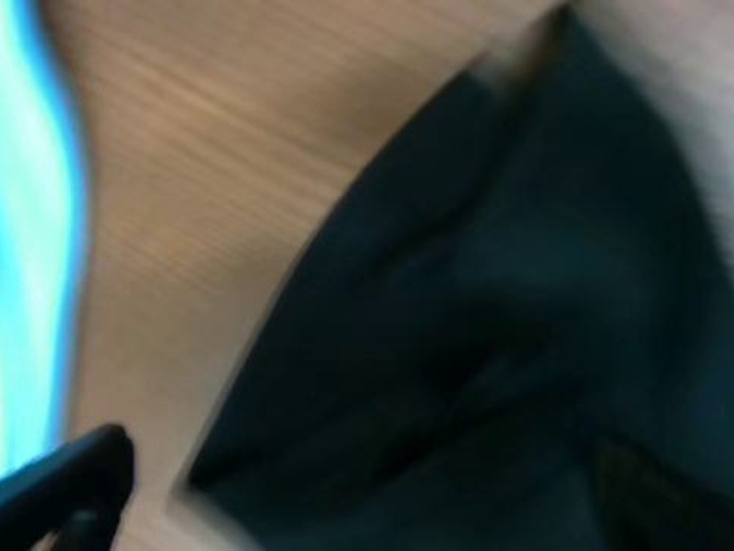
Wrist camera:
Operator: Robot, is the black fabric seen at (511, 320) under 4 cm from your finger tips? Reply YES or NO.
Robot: NO.
